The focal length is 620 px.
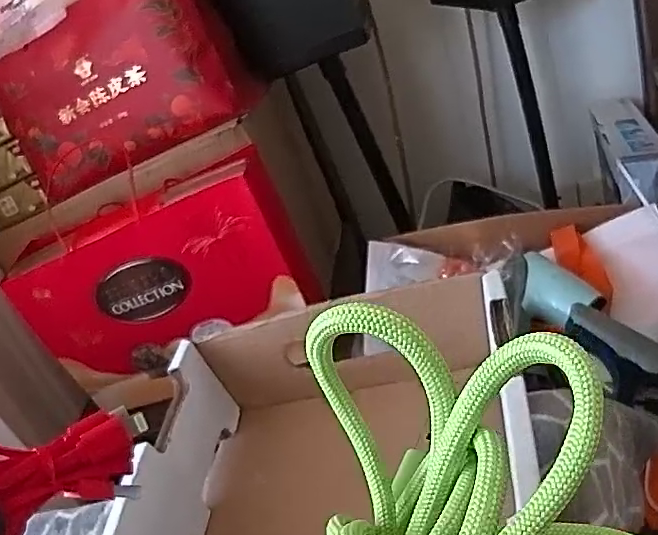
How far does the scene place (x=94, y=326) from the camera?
678mm

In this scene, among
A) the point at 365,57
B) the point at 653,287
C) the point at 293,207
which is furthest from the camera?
the point at 365,57

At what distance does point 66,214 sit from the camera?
0.704m

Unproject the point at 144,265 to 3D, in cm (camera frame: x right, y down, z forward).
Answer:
(-19.4, -0.8, 63.3)

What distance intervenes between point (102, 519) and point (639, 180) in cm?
69.9

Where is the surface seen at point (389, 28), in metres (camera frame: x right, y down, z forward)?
(0.083, -0.370, 0.894)

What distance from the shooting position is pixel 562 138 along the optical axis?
0.957m

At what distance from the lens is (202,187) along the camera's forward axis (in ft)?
1.955

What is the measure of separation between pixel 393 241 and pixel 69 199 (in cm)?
39.4

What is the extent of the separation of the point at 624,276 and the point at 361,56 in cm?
48.9

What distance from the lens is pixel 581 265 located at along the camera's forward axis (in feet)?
2.060

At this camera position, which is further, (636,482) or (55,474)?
(636,482)

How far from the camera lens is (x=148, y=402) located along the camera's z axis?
74.2 centimetres

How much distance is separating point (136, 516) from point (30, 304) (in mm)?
481

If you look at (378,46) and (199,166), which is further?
(378,46)

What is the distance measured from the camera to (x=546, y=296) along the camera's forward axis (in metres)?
0.586

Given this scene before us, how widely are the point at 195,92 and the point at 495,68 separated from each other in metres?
0.487

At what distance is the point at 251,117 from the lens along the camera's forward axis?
0.684 m

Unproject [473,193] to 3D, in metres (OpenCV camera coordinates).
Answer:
(0.222, -0.121, 0.949)

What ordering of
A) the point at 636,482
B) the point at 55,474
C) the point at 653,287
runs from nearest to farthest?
the point at 55,474
the point at 636,482
the point at 653,287

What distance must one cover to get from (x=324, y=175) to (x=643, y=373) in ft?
1.882

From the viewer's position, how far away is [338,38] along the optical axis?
0.690m

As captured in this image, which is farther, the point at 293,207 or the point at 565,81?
the point at 565,81
